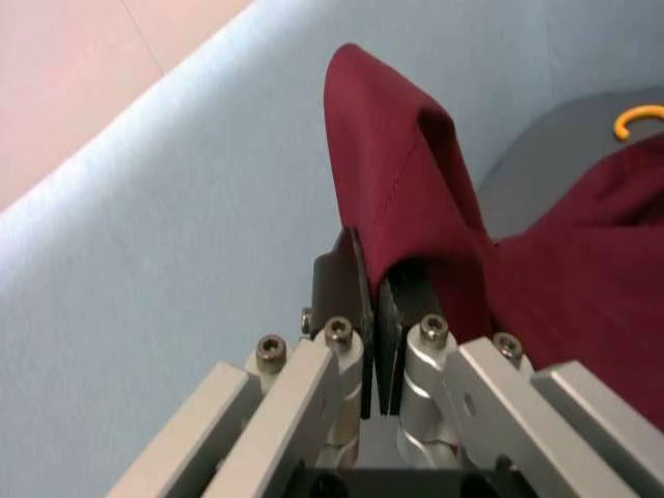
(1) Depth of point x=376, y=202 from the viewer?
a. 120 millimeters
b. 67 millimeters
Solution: a
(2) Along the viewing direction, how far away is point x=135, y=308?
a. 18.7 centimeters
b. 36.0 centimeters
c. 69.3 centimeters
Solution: b
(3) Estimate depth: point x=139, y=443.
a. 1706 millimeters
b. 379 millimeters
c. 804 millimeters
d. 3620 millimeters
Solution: b
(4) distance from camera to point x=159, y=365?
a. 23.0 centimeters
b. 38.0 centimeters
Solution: b
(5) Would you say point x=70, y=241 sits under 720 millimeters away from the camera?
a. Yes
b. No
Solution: a
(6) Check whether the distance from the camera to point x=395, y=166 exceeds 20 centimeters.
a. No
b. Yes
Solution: a
